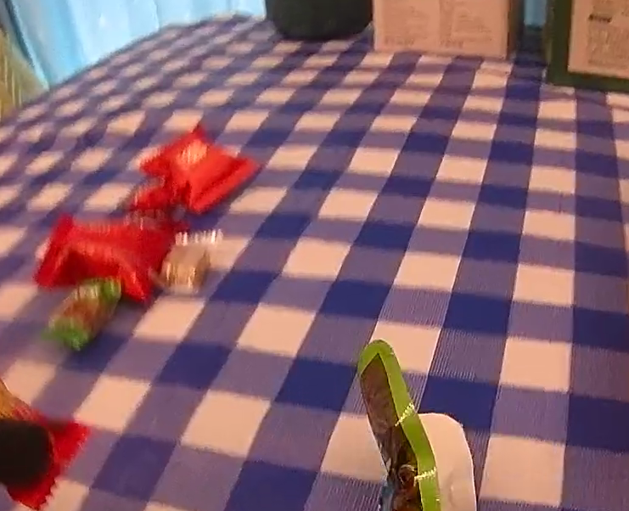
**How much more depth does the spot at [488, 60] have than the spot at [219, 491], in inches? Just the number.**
14.2

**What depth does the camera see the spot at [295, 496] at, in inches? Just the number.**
8.0

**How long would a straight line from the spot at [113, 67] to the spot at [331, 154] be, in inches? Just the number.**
16.4

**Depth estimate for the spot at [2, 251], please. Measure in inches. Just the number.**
15.1

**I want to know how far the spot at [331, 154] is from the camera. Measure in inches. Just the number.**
16.5

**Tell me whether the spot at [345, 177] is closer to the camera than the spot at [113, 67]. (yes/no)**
yes

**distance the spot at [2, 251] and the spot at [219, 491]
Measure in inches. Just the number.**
10.2

